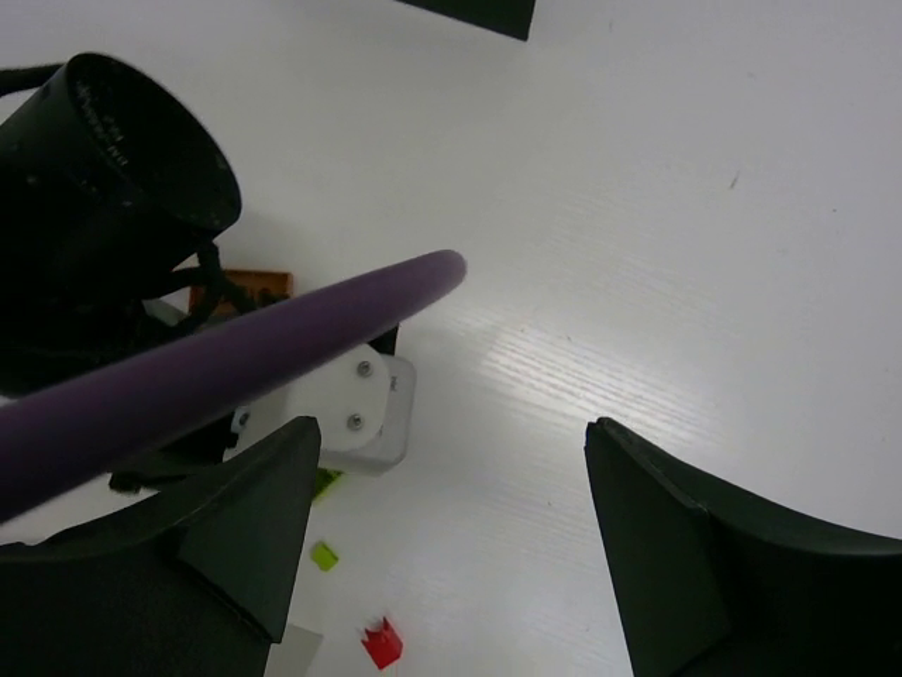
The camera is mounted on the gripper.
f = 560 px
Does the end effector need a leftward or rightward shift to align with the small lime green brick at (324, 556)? left
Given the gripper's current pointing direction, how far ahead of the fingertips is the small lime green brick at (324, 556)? ~5 centimeters
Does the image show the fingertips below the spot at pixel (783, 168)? yes
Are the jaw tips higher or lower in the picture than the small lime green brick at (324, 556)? higher
